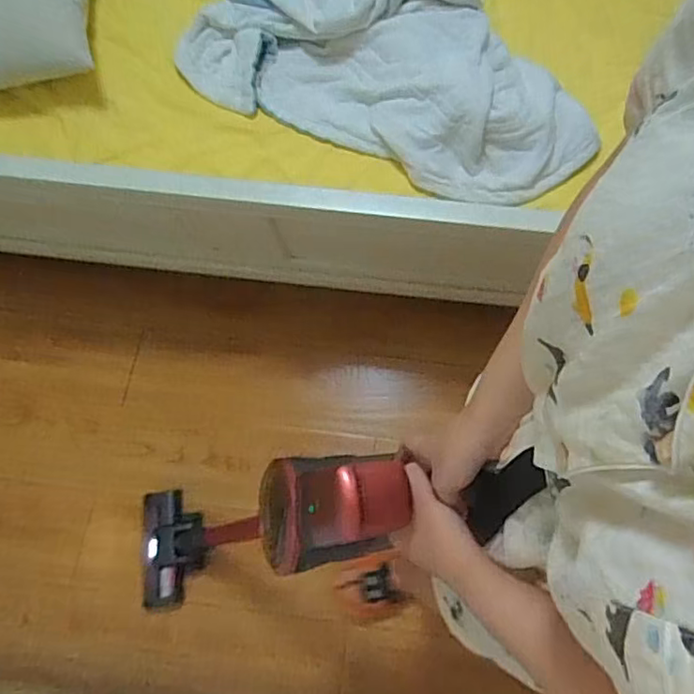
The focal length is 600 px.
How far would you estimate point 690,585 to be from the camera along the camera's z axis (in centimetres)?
23.3

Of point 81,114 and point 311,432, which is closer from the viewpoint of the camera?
point 81,114

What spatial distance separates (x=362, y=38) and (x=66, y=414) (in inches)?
41.37

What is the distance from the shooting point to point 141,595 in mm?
1362

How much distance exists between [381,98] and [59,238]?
71.8cm

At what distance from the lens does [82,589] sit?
136.5cm

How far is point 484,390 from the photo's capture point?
49.6 centimetres

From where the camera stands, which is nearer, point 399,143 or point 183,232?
point 399,143

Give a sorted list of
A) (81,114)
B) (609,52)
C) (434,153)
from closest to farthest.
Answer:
1. (434,153)
2. (81,114)
3. (609,52)

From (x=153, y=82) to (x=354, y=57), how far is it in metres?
0.352

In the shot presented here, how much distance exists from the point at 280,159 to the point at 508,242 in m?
0.406

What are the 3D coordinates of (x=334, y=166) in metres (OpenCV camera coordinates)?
(-0.019, -0.307, 0.986)

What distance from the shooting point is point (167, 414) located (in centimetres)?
143.7

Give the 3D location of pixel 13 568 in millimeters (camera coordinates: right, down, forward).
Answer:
(-669, 438, 1365)

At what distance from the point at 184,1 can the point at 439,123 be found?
20.90 inches

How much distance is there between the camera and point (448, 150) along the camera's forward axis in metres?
0.922

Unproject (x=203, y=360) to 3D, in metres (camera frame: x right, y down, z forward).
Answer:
(-0.323, 0.021, 1.437)

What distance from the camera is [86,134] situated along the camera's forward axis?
3.349 ft

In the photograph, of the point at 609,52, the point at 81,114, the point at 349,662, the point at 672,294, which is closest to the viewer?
the point at 672,294

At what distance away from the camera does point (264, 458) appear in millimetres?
1411

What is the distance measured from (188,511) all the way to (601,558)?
3.936 feet

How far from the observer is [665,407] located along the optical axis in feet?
0.771

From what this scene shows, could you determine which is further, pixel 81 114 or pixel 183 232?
pixel 183 232
